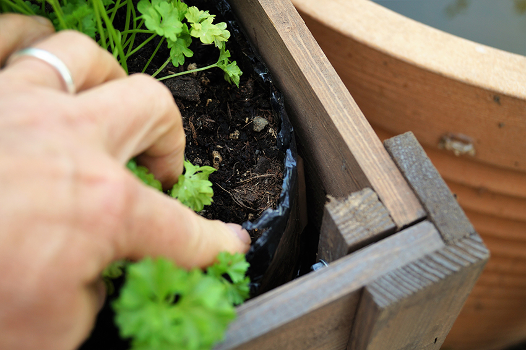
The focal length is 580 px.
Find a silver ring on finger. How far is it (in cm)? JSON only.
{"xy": [51, 63], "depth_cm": 20.3}
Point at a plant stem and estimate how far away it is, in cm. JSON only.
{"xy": [187, 72], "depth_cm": 30.4}
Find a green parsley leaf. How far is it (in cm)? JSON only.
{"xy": [234, 274], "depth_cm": 23.4}
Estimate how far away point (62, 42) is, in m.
0.21
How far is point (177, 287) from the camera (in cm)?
19.6
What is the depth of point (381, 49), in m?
0.33
